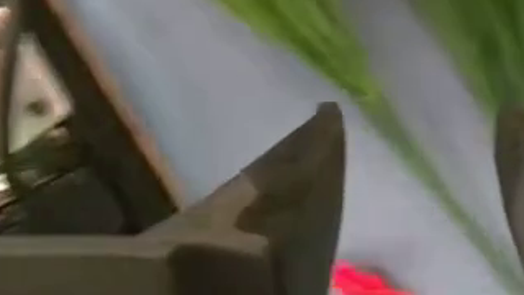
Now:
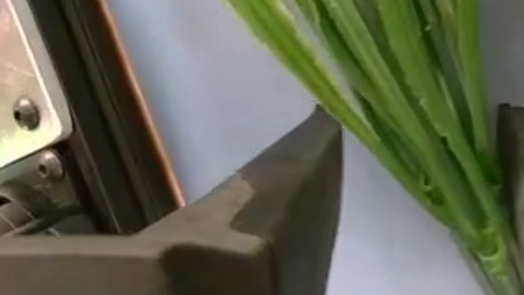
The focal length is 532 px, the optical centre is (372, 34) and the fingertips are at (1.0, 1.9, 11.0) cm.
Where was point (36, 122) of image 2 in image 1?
[41, 109]
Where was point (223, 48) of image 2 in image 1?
[172, 38]
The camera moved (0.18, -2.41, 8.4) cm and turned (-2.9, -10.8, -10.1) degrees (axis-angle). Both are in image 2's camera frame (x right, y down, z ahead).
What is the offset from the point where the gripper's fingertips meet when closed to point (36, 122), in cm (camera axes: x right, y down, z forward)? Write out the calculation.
Match in image 1: (41, 109)
Lens distortion: small
Corrected for the turn = (41, 109) rotated by (2.9, 10.8, 10.1) degrees = (162, 31)
Parallax in x = 162 − 36 = 126 px
Pixels from centre = 162 − 372 = -210 px
Depth = (focal length × move right − pixels from centre × move ahead) / parallax = (532 × 0.18 − (-210) × 8.4) / 126 = (95.76 − (-1764)) / 126 = 1859.76 / 126 = 14.8 cm
Right of the camera ≈ -9.5 cm
Down from the camera ≈ 2.5 cm
From the fingertips = (right, down, depth) − fingertips = (-9.5, 2.5, 14.8) − (1.0, 1.9, 11.0) = (-10.5, 0.6, 3.8) cm
Is that point where the fingertips would close? no
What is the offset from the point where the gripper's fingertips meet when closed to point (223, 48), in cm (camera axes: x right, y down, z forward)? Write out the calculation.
Match in image 1: (172, 38)
Lens distortion: small
Corrected for the turn = (172, 38) rotated by (2.9, 10.8, 10.1) degrees = (284, -13)
Parallax in x = 284 − 223 = 61 px
Pixels from centre = 284 − 372 = -88 px
Depth = (focal length × move right − pixels from centre × move ahead) / parallax = (532 × 0.18 − (-88) × 8.4) / 61 = (95.76 − (-739.2)) / 61 = 834.96 / 61 = 13.7 cm
Right of the camera = (x − centre x) × depth / focal length = (223 − 372) × 13.7 / 532 = -3.8 cm
Down from the camera = (y − centre y) × depth / focal length = (48 − 34) × 13.7 / 532 = 0.4 cm
From the fingertips = (right, down, depth) − fingertips = (-3.8, 0.4, 13.7) − (1.0, 1.9, 11.0) = (-4.8, -1.5, 2.7) cm
Is that point where the fingertips would close? no
